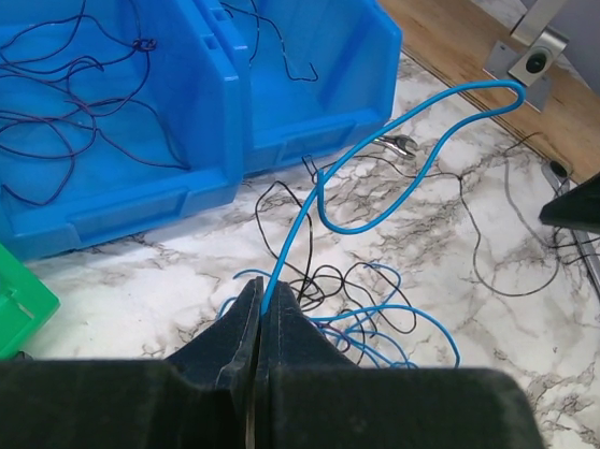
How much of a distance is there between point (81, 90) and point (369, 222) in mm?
267

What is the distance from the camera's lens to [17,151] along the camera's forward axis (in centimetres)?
29.1

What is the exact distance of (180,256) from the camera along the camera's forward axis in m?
0.30

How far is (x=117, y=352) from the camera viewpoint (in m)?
0.26

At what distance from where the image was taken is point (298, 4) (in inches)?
16.16

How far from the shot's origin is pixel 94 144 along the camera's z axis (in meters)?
0.32

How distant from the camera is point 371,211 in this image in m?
0.39

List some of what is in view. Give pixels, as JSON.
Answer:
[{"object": "thin blue wire", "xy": [366, 155]}]

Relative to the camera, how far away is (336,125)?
1.124 feet

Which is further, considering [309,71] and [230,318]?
[309,71]

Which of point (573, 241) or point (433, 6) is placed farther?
point (433, 6)

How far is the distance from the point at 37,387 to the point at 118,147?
32.3 centimetres

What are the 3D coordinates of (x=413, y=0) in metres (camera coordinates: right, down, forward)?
(0.159, -0.315, 0.604)

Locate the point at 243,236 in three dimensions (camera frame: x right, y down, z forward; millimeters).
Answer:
(-45, 10, 331)

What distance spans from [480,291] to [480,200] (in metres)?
0.11

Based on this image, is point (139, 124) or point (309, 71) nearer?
point (139, 124)

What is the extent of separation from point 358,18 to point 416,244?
0.664 feet

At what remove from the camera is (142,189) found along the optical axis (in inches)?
10.10
